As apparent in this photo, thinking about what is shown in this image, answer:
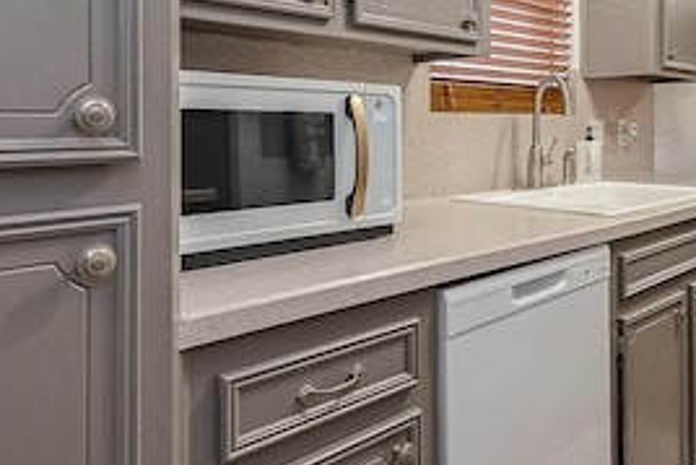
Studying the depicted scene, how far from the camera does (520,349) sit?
1.48 metres

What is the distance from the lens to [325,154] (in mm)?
1412

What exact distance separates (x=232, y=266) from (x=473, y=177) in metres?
1.23

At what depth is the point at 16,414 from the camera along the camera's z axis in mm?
890

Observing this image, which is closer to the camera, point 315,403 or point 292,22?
point 315,403

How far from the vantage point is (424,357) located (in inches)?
51.9

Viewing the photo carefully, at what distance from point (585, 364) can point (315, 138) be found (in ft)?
2.71

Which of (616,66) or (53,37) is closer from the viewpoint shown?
(53,37)

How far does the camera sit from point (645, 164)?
3196mm

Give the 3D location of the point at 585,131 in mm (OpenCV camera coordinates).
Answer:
(978, -416, 2793)

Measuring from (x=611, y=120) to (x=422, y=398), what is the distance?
2071 millimetres

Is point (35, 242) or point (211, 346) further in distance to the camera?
point (211, 346)

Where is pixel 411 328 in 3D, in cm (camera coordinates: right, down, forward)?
(12, 16, 129)

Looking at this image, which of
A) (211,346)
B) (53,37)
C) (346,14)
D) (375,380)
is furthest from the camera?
(346,14)

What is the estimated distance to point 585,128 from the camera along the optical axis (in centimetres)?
280

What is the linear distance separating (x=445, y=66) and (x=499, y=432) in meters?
1.18

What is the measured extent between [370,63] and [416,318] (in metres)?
0.90

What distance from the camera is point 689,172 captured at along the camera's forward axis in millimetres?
3581

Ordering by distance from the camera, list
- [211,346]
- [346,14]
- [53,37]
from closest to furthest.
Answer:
1. [53,37]
2. [211,346]
3. [346,14]

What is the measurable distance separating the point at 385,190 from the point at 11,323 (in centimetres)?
79

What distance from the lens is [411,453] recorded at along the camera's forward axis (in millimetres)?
1309

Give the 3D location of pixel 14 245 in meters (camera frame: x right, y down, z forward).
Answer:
(-0.36, 0.01, 0.86)

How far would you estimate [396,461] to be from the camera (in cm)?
129
